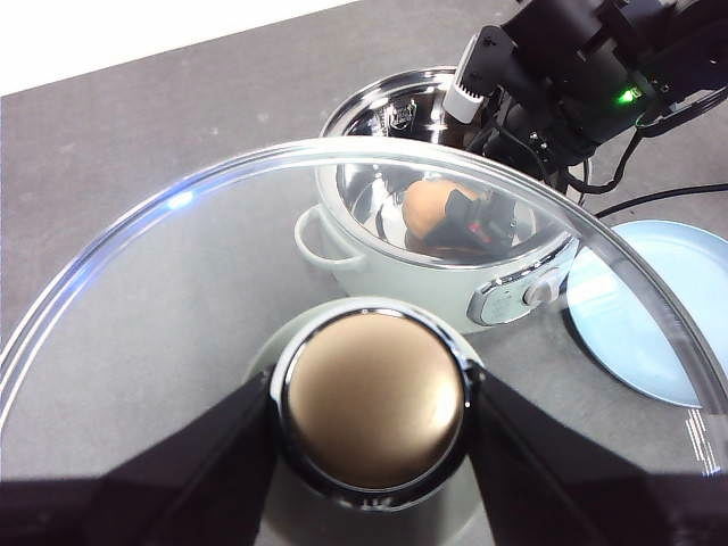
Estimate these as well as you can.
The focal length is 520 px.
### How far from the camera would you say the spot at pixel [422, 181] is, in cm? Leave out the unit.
47

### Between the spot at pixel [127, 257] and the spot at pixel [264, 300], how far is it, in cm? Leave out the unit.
17

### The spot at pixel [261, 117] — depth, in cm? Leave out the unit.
69

